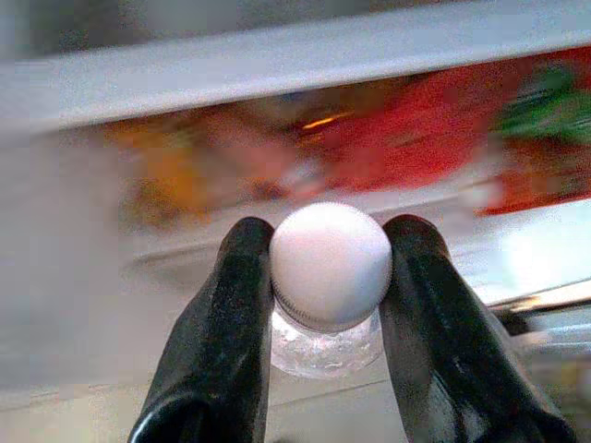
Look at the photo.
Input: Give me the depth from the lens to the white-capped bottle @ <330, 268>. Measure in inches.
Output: In camera coordinates, the white-capped bottle @ <330, 268> has a depth of 3 inches.
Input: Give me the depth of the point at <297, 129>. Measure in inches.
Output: In camera coordinates, the point at <297, 129> has a depth of 14 inches.
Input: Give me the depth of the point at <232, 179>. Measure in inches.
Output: In camera coordinates, the point at <232, 179> has a depth of 14 inches.
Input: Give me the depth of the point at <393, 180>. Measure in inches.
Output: In camera coordinates, the point at <393, 180> has a depth of 15 inches.
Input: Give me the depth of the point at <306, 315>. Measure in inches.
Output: In camera coordinates, the point at <306, 315> has a depth of 3 inches.
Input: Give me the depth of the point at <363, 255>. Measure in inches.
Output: In camera coordinates, the point at <363, 255> has a depth of 3 inches.
